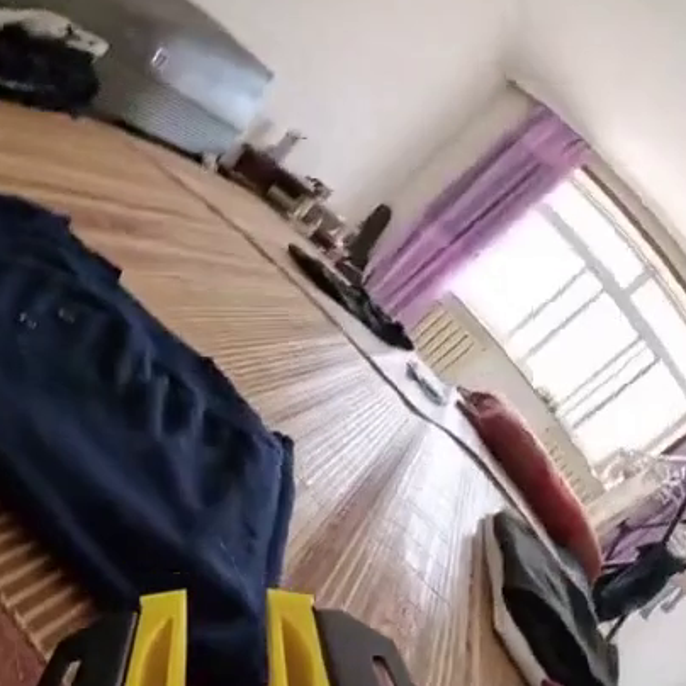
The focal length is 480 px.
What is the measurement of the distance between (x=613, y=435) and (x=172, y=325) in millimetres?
5479

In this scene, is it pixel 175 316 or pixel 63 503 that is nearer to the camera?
pixel 63 503

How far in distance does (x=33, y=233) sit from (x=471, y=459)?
120.6cm

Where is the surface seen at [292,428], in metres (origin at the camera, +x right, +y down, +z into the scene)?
(-0.069, 0.118, 0.674)

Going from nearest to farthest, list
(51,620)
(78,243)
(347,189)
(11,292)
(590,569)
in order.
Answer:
(51,620) < (11,292) < (78,243) < (590,569) < (347,189)

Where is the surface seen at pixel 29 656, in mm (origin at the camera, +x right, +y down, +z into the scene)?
(-167, 156, 180)

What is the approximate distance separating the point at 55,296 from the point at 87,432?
0.216 m

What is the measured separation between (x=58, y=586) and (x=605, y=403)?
5716mm

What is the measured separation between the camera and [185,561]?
304 millimetres

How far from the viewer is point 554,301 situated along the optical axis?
205.51 inches

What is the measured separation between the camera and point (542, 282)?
524.2cm

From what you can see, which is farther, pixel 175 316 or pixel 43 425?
pixel 175 316

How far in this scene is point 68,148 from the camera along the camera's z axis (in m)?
1.057

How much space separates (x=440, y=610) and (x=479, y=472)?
2.710ft

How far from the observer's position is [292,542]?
451mm

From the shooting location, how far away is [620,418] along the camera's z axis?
16.398 ft

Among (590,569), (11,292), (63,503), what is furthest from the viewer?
(590,569)

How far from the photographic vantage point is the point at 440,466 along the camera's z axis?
1.083 metres

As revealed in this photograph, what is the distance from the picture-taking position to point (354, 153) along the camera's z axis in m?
4.158

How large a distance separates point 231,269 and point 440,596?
0.808 metres

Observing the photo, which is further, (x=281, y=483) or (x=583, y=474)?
(x=583, y=474)

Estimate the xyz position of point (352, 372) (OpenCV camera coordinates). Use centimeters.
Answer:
(2.2, 6.7, 115.0)

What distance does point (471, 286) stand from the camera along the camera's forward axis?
17.616 feet
